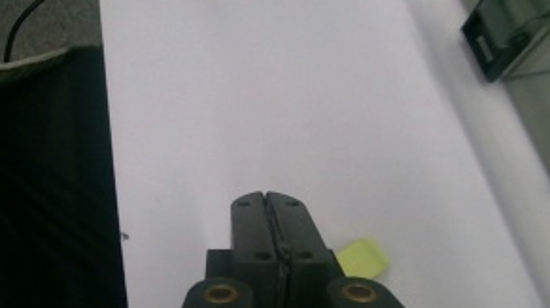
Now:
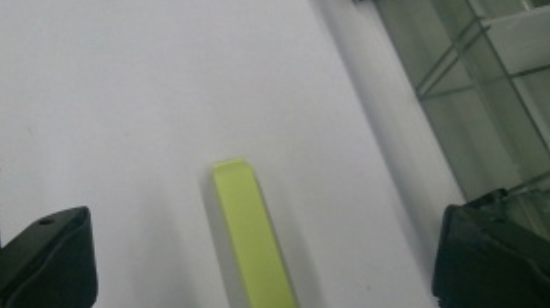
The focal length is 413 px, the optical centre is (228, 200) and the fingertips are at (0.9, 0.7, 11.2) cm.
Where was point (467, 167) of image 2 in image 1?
out of view
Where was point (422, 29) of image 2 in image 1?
out of view
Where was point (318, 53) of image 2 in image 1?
[444, 135]
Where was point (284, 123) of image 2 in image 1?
[410, 207]
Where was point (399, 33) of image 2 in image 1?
[534, 121]
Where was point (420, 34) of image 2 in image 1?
out of view
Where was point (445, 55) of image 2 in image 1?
out of view
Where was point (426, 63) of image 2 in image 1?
out of view
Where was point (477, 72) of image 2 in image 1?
out of view
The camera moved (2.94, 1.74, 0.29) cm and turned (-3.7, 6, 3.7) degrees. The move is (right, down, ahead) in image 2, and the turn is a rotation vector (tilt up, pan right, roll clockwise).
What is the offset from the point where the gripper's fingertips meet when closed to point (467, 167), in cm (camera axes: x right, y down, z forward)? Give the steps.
Match in image 1: out of view, so can't triangulate
Estimated depth ≈ 13.7 cm
Right of the camera = (x − centre x) × depth ÷ focal length = (467 − 228) × 13.7 ÷ 413 = 7.9 cm
Down from the camera = (y − centre y) × depth ÷ focal length = (167 − 200) × 13.7 ÷ 413 = -1.1 cm
Offset = (right, down, depth) − fingertips = (7.9, -1.1, 13.7) − (0.9, 0.7, 11.2) = (7.0, -1.8, 2.5) cm
If I closed now, would that point be between the fingertips? no
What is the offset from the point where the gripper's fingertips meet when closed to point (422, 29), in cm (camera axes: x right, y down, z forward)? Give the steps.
Match in image 1: out of view, so can't triangulate
Estimated depth ≈ 14.0 cm
Right of the camera ≈ 6.7 cm
Down from the camera ≈ -5.9 cm
Offset = (right, down, depth) − fingertips = (6.7, -5.9, 14.0) − (0.9, 0.7, 11.2) = (5.8, -6.6, 2.8) cm
If I closed now, would that point be between the fingertips? no
